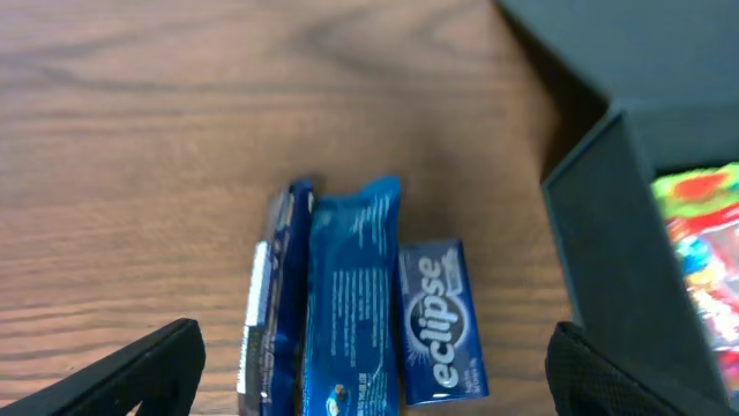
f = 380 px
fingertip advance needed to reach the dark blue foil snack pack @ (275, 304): 3.1 inches
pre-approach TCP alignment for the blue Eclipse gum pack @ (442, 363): right: 1.3 inches; down: 2.8 inches
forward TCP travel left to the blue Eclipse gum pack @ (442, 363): 2.2 inches
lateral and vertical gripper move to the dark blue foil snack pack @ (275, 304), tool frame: left: 1.9 inches; down: 2.2 inches
